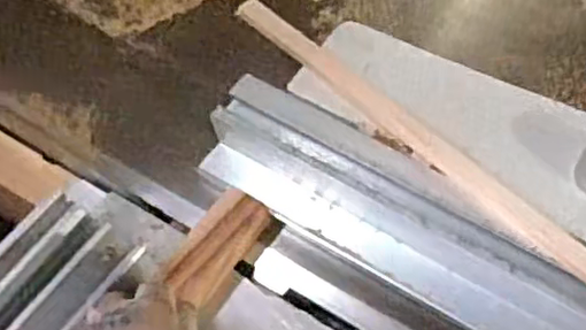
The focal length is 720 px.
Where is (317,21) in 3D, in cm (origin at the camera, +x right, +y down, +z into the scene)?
(2.8, -14.1, 74.0)

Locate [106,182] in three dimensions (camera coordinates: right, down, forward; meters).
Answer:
(-0.159, 0.017, 0.668)

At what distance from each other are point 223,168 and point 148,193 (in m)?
0.067

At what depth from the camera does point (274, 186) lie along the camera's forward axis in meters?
0.629

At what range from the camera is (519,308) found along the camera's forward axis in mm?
525

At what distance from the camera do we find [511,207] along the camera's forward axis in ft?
1.745

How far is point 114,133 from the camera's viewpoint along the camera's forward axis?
69.4cm

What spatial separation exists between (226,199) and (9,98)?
0.854 feet

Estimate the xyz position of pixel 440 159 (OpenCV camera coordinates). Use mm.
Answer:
(119, -4, 571)

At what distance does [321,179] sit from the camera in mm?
619

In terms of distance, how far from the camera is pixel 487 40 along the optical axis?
0.710 metres

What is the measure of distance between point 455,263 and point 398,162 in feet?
0.310

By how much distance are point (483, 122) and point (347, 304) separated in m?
0.191

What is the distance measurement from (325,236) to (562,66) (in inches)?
11.45

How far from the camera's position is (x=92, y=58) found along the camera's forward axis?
75.1 centimetres

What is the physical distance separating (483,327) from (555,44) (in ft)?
1.015

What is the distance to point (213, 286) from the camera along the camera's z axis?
581mm

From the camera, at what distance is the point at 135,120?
2.288 feet
